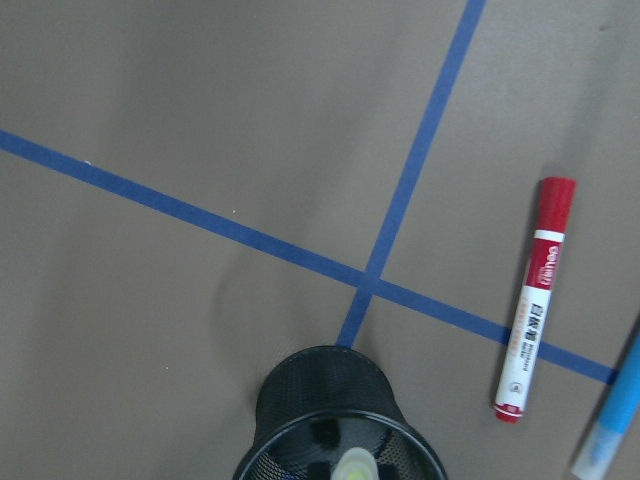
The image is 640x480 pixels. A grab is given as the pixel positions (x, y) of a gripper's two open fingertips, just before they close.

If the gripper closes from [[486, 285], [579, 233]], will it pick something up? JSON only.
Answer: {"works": true}

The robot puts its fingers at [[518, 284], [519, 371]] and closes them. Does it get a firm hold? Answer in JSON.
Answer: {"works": false, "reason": "too_narrow"}

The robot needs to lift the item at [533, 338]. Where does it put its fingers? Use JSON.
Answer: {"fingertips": [[498, 293], [552, 304]]}

